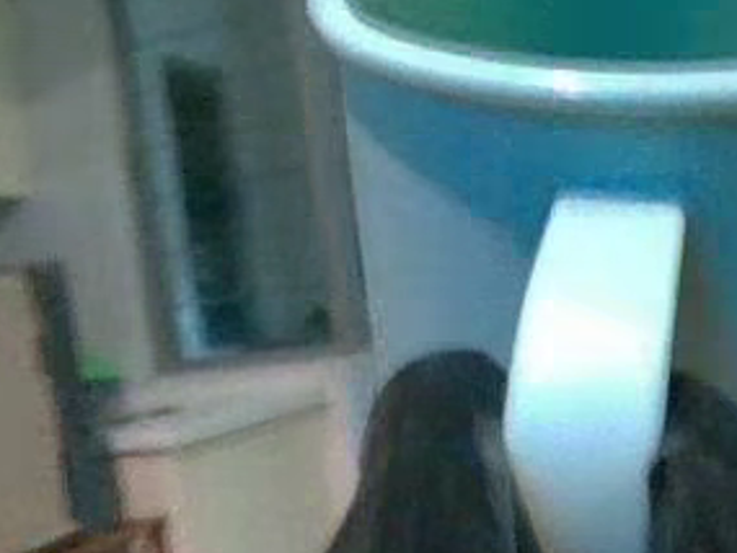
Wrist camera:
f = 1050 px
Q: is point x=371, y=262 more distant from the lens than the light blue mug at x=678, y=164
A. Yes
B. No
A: A. Yes
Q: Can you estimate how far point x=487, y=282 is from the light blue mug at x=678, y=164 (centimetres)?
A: 2.3cm
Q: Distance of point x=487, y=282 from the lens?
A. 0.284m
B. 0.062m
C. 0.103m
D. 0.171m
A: C. 0.103m
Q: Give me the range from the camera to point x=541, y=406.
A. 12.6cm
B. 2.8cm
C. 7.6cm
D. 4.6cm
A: C. 7.6cm
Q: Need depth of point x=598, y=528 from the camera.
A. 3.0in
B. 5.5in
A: A. 3.0in
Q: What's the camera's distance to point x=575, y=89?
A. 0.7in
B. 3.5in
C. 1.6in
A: B. 3.5in
